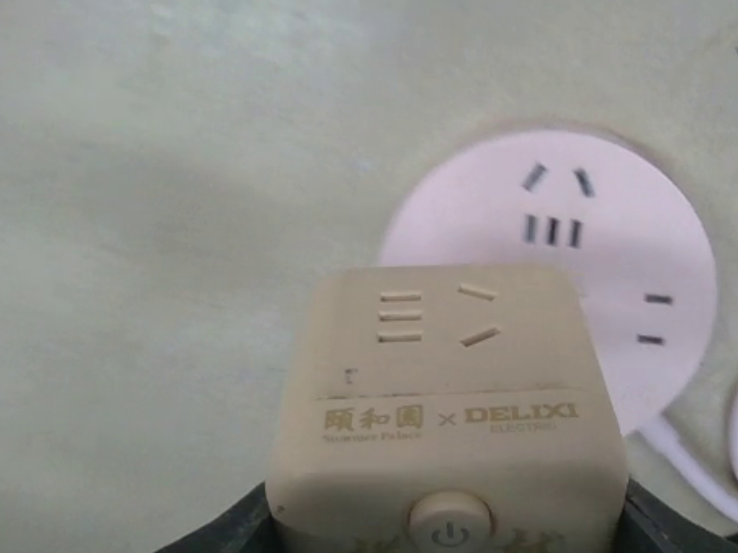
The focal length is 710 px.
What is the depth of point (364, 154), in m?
0.225
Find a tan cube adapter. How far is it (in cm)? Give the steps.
Location: (447, 478)
Opposite edges: (273, 464), (624, 454)
Apparent span = √((624 − 273)² + (464 − 454)²) = 351 px
Physical span ≈ 5.6 cm
Distance from the camera = focal length × physical span / apparent span = 710 × 5.6 / 351 = 11.3 cm
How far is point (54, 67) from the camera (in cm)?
22.3
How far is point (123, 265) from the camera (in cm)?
24.7
